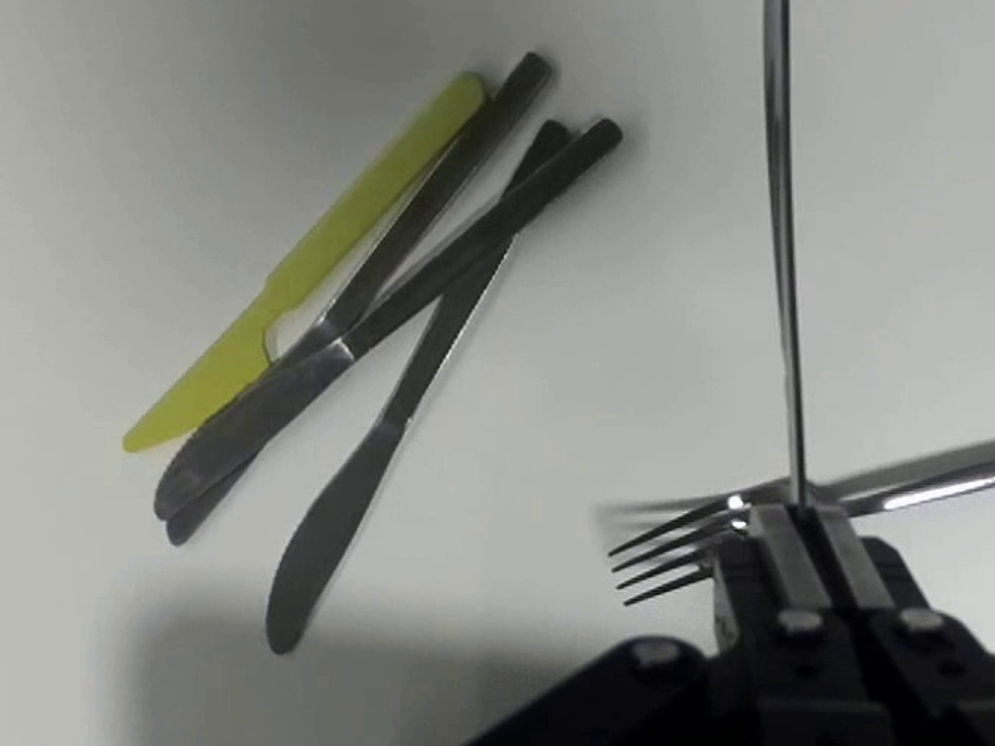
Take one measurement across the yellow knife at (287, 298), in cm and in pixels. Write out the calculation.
Physical size ≈ 17.3 cm
Endpoints: (157, 444), (481, 83)
Size in the image = √((481 − 157)² + (444 − 83)²) = 485 px
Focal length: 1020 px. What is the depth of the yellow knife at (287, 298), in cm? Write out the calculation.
Distance from the camera = focal length × physical size ÷ size in the image = 1020 × 17.3 ÷ 485 = 36.4 cm
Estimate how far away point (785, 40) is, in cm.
31.6
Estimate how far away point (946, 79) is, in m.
0.312
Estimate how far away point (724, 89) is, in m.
0.321
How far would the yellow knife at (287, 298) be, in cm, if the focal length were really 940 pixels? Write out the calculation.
Distance from the camera = focal length × physical size ÷ size in the image = 940 × 17.3 ÷ 485 = 33.5 cm
